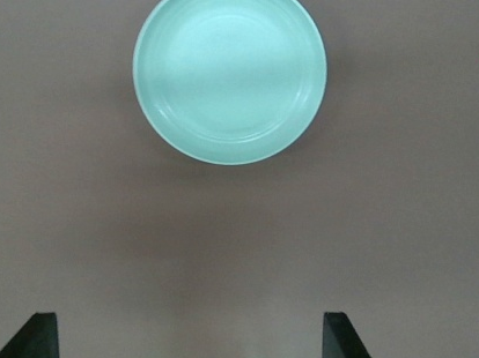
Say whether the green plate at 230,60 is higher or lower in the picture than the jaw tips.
higher

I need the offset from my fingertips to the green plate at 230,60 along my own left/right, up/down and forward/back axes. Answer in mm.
right: 21, up: 132 and forward: 324

